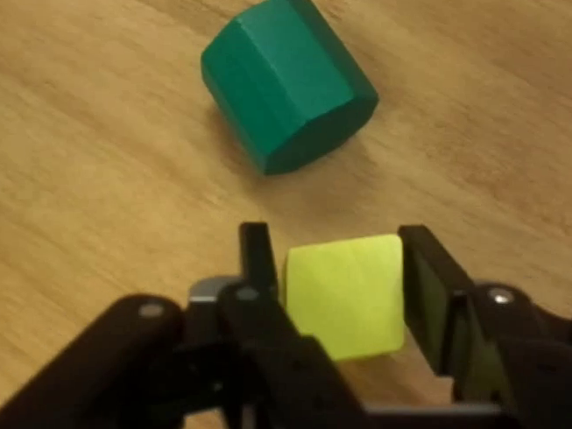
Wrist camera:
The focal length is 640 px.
In this picture, how far from the camera is the yellow block seen at (345,298)?
a. 7.5 cm
b. 3.5 cm
c. 15.7 cm
-> c
Which of the green block seen at (285,82) and the spot at (497,207) is at the front, depth-wise?
a. the spot at (497,207)
b. the green block seen at (285,82)
-> b
Checking: how far is the spot at (219,425) from my camera right now?
a. 18.0 cm
b. 11.7 cm
c. 27.7 cm
d. 42.6 cm
-> a
